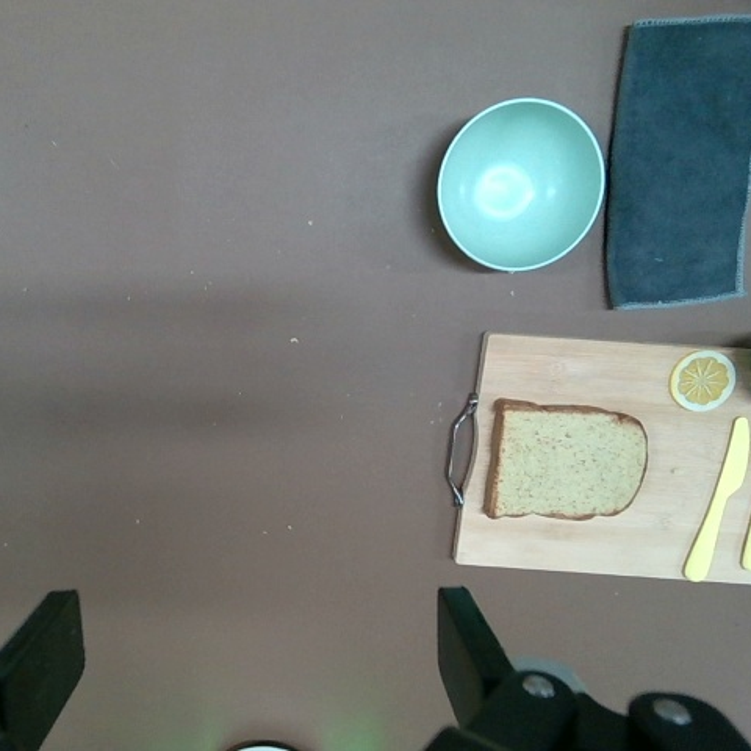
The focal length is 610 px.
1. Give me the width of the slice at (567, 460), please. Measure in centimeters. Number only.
14.8
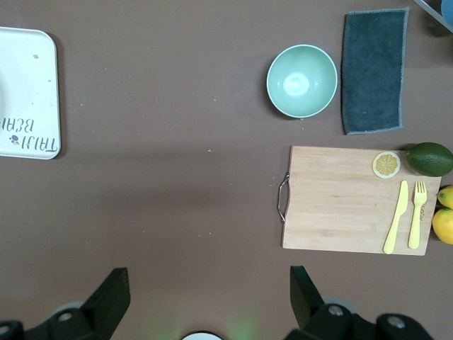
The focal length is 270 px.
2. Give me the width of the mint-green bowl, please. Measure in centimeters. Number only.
13.4
